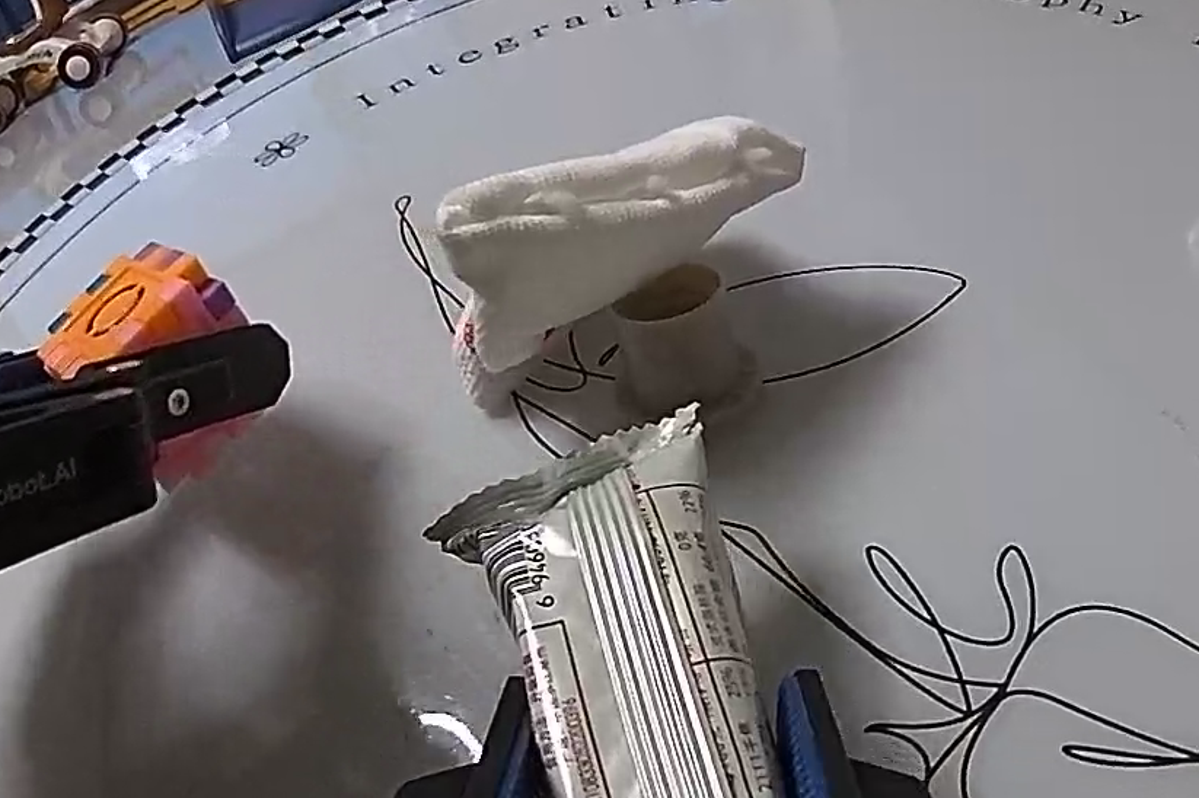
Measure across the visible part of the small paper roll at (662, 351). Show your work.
Real size ≈ 2.3 cm
Endpoints: (620, 370), (728, 324)
Size in the image = sqrt((728 - 620)^2 + (370 - 324)^2) = 117 px
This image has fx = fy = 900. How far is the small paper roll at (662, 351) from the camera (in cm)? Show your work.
Distance = focal length * real size / size in the image = 900 * 2.3 / 117 = 17.7 cm
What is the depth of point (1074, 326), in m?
0.186
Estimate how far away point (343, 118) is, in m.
0.321
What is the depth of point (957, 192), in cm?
22.2
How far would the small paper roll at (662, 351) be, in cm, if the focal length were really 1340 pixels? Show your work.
Distance = focal length * real size / size in the image = 1340 * 2.3 / 117 = 26.3 cm
